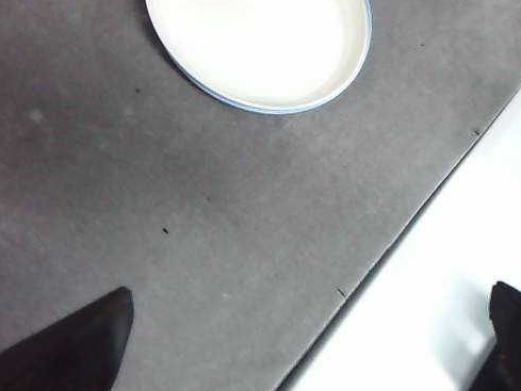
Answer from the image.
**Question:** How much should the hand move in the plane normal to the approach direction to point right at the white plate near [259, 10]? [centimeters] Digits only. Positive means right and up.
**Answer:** (-5.2, 6.3)

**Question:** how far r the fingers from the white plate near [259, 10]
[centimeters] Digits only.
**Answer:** 38.8

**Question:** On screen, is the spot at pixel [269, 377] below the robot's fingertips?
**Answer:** yes

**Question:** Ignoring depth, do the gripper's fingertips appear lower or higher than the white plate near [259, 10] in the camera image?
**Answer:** lower

